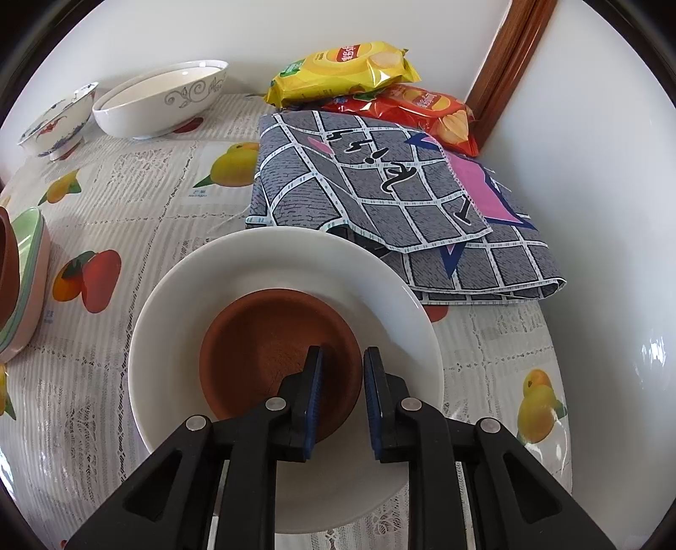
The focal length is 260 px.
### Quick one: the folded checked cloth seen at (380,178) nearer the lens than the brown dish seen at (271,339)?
no

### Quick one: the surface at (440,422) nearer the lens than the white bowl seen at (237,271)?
yes

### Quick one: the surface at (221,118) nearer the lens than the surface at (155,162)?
no

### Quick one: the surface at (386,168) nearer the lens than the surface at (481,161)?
yes

